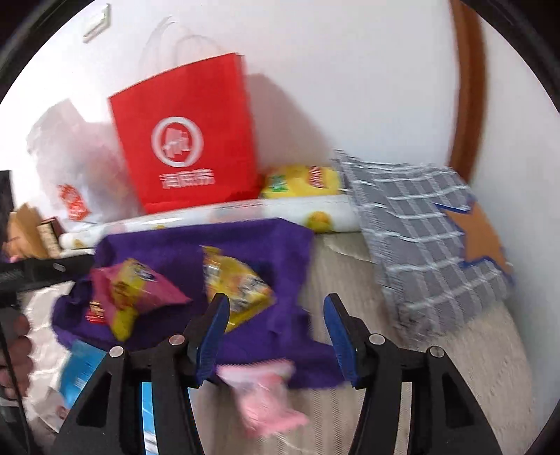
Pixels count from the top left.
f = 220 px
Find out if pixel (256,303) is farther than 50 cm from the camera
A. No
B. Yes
A.
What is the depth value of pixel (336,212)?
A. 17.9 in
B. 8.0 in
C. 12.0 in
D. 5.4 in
C.
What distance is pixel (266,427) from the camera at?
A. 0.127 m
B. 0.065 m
A.
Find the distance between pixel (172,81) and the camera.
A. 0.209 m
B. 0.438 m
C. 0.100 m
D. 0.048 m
A.
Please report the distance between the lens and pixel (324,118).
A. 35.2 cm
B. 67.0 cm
A.
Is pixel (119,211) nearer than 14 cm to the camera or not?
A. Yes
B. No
B.
